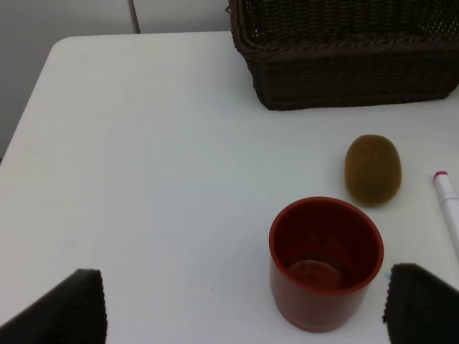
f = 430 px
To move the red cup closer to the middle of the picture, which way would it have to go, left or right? left
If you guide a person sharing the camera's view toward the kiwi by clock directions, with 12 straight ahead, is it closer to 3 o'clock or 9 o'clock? 3 o'clock
